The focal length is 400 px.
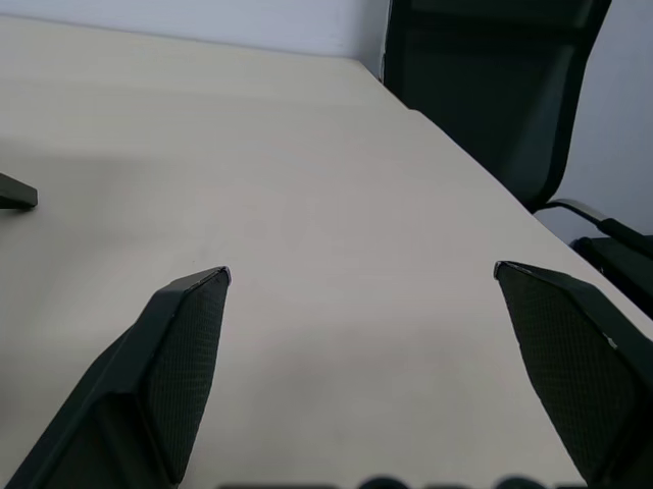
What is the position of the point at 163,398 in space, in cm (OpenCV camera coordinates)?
(-2.6, 2.5, 6.5)

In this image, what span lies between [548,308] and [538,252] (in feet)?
0.731

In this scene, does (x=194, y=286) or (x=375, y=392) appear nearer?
(x=194, y=286)

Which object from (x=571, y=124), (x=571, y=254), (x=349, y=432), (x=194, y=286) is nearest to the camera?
(x=194, y=286)

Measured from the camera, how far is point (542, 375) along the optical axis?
0.083 meters

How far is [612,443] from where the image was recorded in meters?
0.064

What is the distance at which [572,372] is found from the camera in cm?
7.3

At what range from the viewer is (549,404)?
0.265 feet

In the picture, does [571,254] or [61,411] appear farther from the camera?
[571,254]

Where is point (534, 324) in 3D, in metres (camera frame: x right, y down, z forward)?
(0.046, 0.017, 0.086)

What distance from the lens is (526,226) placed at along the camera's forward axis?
12.14 inches

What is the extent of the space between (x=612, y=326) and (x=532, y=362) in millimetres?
23

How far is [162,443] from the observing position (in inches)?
2.56

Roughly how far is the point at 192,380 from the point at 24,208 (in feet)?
0.673

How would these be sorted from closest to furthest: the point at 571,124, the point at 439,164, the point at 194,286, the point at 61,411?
the point at 61,411 < the point at 194,286 < the point at 439,164 < the point at 571,124

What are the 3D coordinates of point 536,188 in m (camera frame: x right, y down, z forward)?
(0.453, -0.117, 0.842)

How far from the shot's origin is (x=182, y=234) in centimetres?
22.9

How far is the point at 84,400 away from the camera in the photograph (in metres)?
0.057

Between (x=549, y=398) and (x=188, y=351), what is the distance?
7.2 centimetres

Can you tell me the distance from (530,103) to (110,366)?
0.884 meters

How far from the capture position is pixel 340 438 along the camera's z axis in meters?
0.134

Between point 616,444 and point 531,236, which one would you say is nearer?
point 616,444
